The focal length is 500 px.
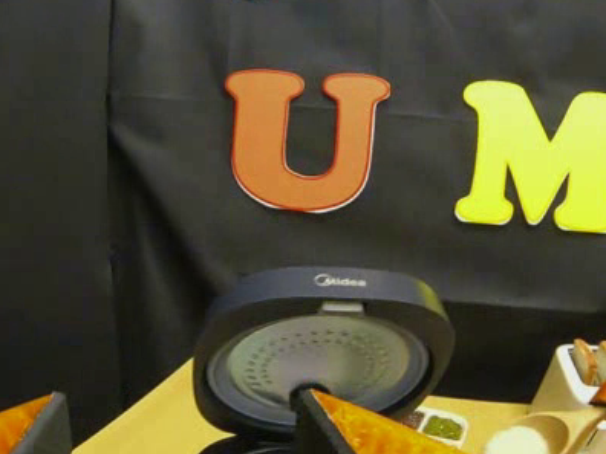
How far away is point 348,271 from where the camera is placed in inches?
14.17

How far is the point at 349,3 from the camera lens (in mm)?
877

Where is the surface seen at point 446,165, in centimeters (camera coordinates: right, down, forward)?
(27.8, -12.7, 90.4)

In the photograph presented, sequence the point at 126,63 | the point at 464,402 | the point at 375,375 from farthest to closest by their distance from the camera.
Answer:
the point at 126,63, the point at 464,402, the point at 375,375

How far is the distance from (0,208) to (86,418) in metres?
0.63

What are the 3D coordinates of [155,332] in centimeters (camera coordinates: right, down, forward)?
(-33.8, 28.9, 109.0)

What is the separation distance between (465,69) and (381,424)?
889 mm

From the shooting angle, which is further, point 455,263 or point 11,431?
point 455,263

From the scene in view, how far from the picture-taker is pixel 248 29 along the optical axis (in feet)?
3.04

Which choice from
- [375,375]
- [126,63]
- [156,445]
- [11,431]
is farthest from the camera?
[126,63]

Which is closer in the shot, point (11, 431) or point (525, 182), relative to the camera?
point (11, 431)

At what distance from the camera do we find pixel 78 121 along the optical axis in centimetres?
90.2

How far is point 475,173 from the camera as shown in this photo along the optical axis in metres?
0.90

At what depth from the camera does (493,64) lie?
0.86 m

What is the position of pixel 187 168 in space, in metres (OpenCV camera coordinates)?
(-0.240, -0.137, 0.990)

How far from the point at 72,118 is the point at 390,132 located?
0.64 metres

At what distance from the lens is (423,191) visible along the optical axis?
0.92 meters

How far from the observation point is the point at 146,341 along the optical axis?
1.10 meters

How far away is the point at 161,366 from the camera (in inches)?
43.61

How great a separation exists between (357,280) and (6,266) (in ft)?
2.44

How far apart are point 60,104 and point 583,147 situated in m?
1.06

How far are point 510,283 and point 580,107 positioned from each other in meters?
0.42

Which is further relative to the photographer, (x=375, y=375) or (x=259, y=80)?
(x=259, y=80)
